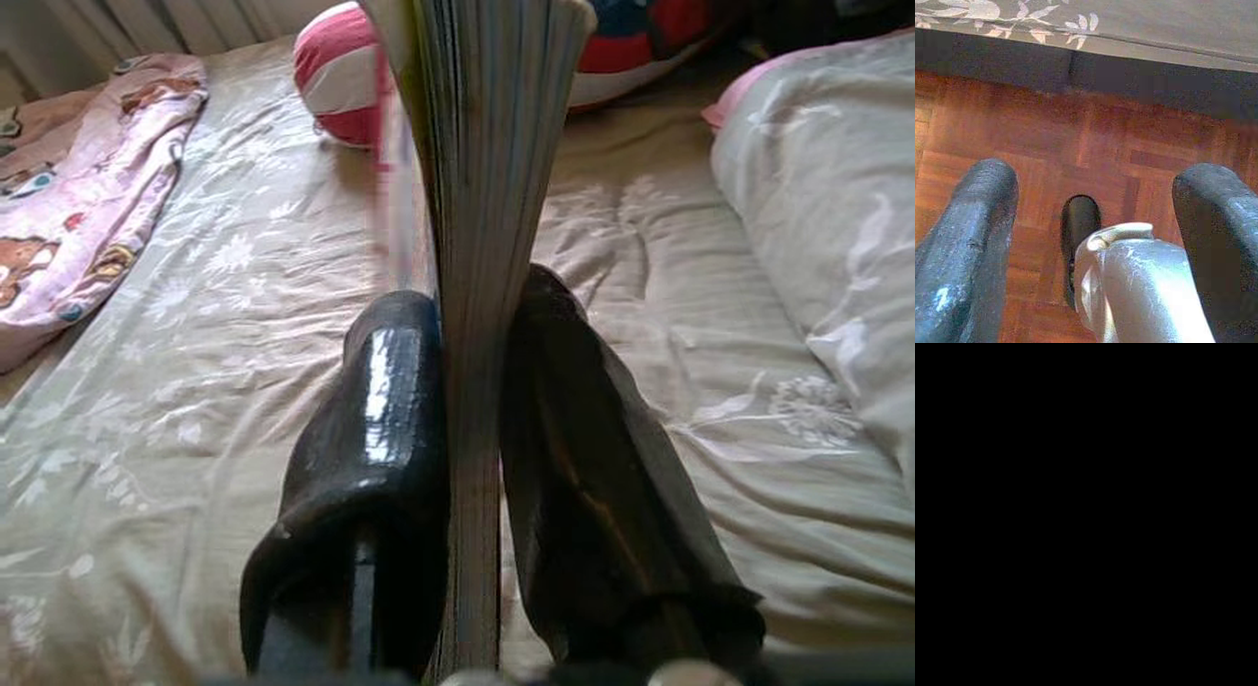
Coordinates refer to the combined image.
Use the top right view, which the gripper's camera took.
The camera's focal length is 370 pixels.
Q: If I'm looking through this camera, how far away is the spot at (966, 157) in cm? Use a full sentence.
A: The camera sees the spot at (966, 157) at a depth of 66.9 centimetres.
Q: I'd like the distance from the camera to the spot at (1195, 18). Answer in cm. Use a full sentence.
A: The spot at (1195, 18) lies at roughly 36.1 centimetres from the camera.
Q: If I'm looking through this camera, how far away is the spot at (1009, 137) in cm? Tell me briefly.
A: The depth at the spot at (1009, 137) is 67.9 centimetres.
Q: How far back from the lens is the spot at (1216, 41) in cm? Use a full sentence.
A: From the lens, the spot at (1216, 41) is about 39.9 centimetres away.
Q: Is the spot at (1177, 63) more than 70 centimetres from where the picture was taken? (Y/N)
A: N
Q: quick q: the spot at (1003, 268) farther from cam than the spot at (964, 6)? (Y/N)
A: N
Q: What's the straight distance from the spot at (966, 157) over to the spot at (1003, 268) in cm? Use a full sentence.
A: The actual distance between the spot at (966, 157) and the spot at (1003, 268) is close to 62.4 centimetres.
